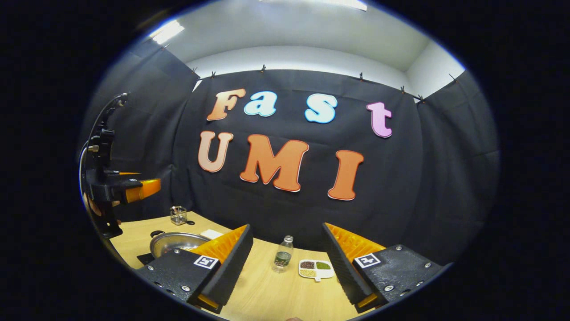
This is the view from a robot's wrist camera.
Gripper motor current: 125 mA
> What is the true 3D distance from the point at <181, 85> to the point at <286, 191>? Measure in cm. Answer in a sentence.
The Euclidean distance from the point at <181, 85> to the point at <286, 191> measures 127.3 centimeters.
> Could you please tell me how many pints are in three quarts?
There are six pints in three quarts.
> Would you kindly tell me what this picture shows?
A fisheye view shows a gripper with orange and black fingers over a wooden table holding a few small items, with colourful letters on a black curtain behind.
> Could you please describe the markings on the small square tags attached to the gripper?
They have a black and white pattern, like a printed marker code.
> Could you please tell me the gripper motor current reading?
The gripper motor current is 125 mA.
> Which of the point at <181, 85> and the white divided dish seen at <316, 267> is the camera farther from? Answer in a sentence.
Ranking the point at <181, 85> and the white divided dish seen at <316, 267> by depth, the farther comes out as the point at <181, 85>.
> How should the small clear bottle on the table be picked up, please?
Gently, keeping it upright.
